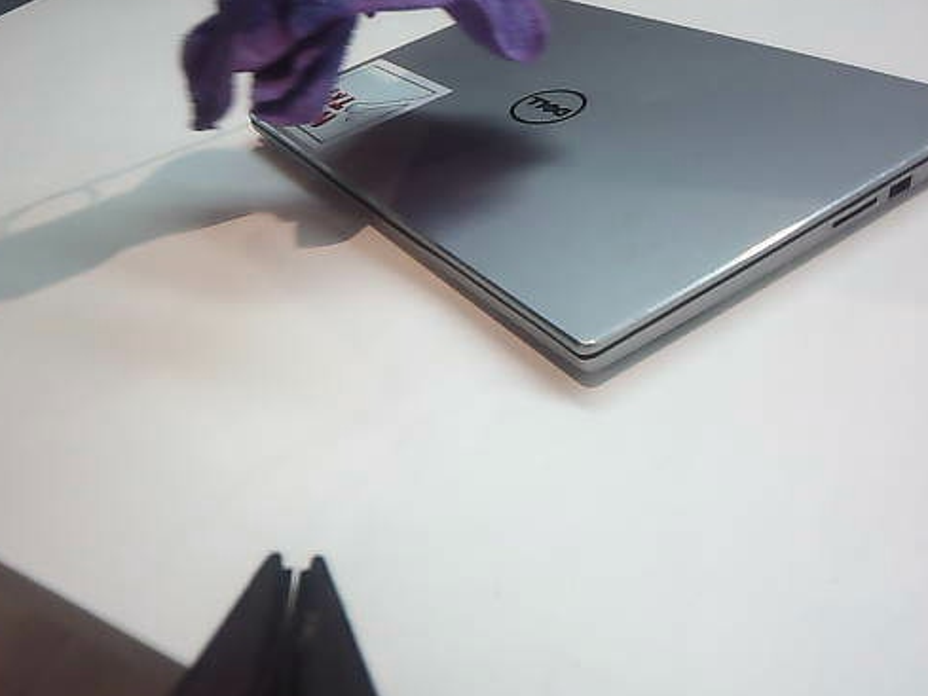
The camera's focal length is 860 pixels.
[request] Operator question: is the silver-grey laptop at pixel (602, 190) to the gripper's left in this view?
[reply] nope
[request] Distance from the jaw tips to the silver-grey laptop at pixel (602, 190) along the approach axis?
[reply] 27.3 centimetres
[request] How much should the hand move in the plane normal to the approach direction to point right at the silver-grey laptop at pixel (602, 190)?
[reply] right: 10.0 centimetres; down: 9.0 centimetres
